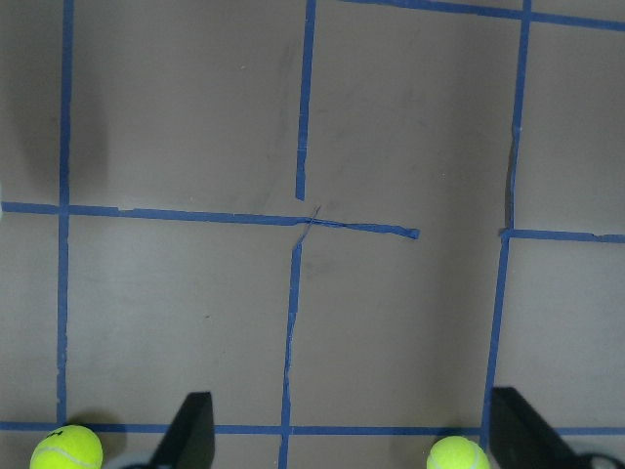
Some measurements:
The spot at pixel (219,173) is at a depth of 47.8 centimetres.
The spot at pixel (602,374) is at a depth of 54.3 centimetres.
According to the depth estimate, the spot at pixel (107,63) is 45.6 centimetres from the camera.
